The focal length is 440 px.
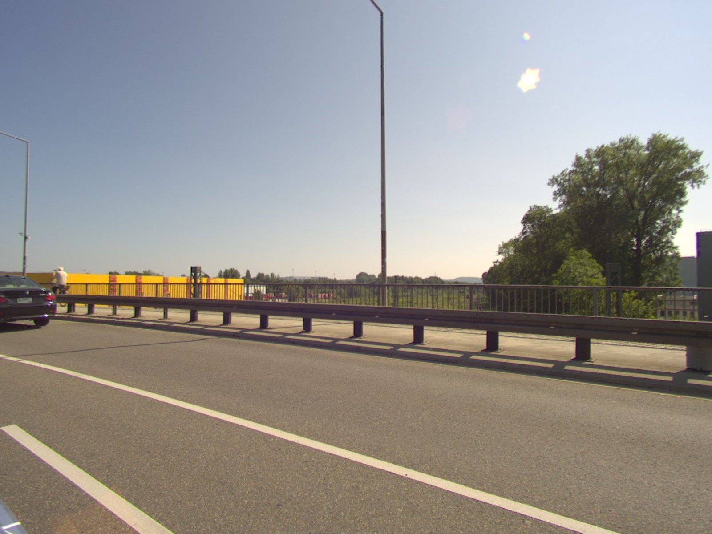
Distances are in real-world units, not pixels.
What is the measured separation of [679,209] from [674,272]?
10865mm

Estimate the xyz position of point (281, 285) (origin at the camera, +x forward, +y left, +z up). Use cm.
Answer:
(1362, 234, -54)

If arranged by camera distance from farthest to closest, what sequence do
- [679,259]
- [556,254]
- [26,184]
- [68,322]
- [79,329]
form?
[679,259], [556,254], [26,184], [79,329], [68,322]

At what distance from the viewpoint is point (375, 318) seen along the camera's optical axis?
8293 mm

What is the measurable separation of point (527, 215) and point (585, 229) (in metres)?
9.93

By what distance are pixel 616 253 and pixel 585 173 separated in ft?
48.1

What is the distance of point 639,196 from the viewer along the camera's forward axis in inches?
3144

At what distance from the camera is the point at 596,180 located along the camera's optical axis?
80305 mm

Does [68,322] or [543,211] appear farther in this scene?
[543,211]

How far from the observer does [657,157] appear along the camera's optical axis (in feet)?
265

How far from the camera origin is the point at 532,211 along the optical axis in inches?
3124

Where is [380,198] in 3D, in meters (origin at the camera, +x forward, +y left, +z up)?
(12.09, -0.64, 1.80)

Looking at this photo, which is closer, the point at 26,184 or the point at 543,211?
the point at 26,184

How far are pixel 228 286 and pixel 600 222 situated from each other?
3155 inches

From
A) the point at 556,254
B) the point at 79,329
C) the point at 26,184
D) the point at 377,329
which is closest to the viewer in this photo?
the point at 377,329

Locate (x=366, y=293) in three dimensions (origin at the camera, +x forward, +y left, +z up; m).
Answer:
(11.96, -0.25, -0.71)

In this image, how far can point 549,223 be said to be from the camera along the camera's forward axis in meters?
76.8

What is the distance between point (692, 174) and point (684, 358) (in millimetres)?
90052

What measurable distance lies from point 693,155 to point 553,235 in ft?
99.7

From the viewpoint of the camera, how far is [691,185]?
7804 cm

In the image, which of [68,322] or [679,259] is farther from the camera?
[679,259]

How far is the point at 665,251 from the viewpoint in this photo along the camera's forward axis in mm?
81613

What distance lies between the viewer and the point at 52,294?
33.9 ft
